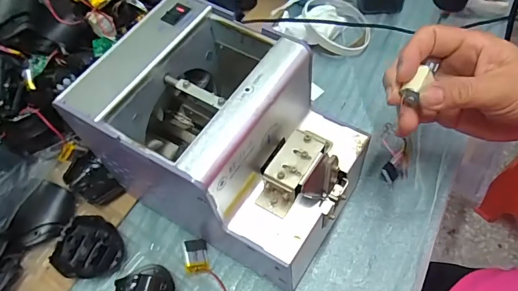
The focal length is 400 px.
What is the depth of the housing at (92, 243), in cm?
35.0
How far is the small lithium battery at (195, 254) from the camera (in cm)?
35.1
